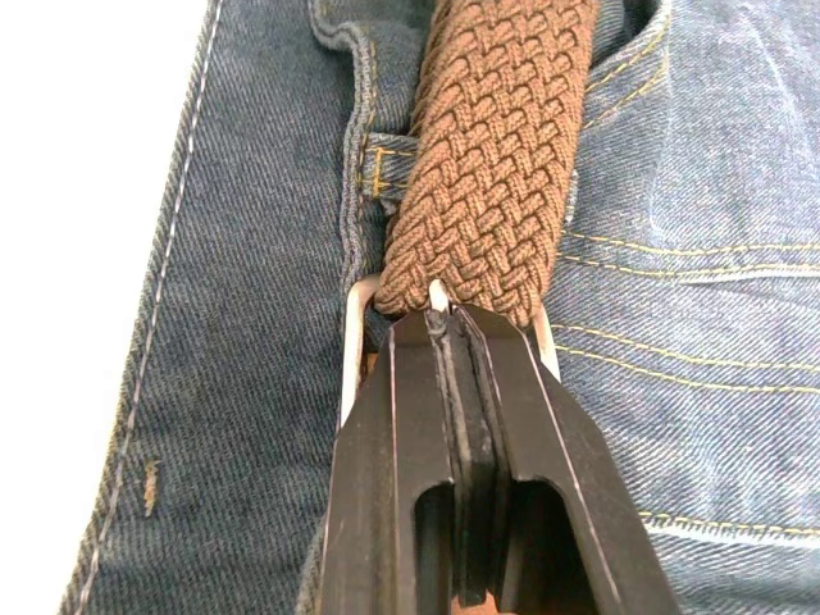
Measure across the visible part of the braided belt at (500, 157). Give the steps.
Real size ≈ 3.0 cm
Edge pixels: (418, 141), (571, 172)
Size in pixels = √((571 − 418)² + (172 − 141)²) = 156 px
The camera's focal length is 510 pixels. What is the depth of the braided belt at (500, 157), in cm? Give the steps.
Depth = focal length × real size ÷ size in pixels = 510 × 3.0 ÷ 156 = 9.8 cm
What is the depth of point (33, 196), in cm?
9.9
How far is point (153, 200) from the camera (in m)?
0.10
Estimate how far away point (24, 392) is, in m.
0.09
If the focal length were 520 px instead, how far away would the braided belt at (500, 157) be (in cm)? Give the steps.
Depth = focal length × real size ÷ size in pixels = 520 × 3.0 ÷ 156 = 10.0 cm
